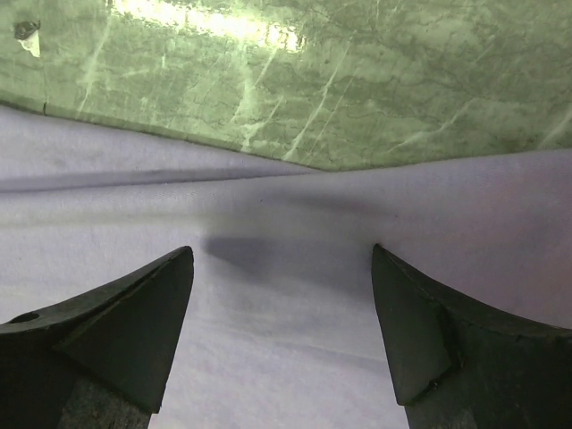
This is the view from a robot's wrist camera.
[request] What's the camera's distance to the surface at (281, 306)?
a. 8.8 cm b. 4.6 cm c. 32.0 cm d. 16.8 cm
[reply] d
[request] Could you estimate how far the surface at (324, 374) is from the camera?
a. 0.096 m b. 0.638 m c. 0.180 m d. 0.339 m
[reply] c
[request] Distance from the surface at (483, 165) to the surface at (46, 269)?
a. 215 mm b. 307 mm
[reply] a
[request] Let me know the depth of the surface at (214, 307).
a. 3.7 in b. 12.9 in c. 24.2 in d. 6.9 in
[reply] d
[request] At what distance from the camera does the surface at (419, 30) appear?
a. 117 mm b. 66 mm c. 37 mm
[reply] a
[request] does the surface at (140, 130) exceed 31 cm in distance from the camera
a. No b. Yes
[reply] a
